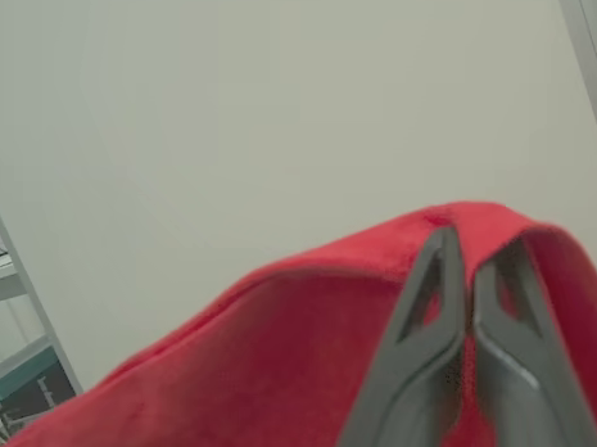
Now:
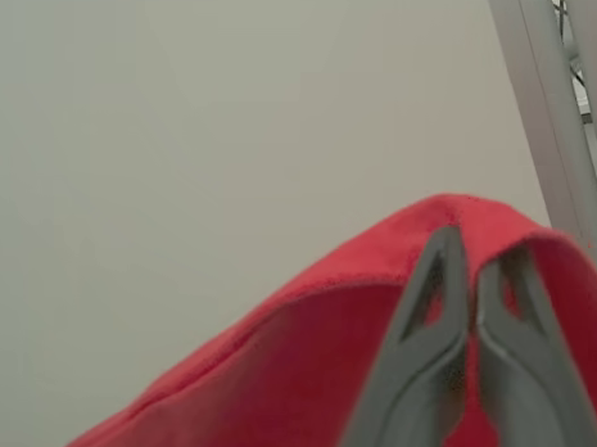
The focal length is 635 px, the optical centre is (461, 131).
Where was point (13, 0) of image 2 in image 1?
[284, 152]
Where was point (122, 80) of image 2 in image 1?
[357, 206]
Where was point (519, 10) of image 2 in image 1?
out of view
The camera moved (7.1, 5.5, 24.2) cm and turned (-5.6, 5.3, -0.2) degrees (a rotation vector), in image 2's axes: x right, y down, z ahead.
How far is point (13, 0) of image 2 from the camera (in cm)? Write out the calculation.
Match in image 1: (284, 152)
Lens distortion: too large to triangulate
Estimated depth ≈ 49.1 cm
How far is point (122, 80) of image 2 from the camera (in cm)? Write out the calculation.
Match in image 1: (357, 206)
Lens distortion: small
Without the rotation = (357, 206) rotated by (5.6, -5.3, 0.2) degrees = (296, 144)
Shift in x = 296 − 122 = 174 px
Pixels from centre = 296 − 461 = -165 px
Depth = (focal length × move right − pixels from centre × move ahead) / shift = (635 × 7.1 − (-165) × 24.2) / 174 = (4508.5 − (-3993)) / 174 = 8501.5 / 174 = 48.9 cm
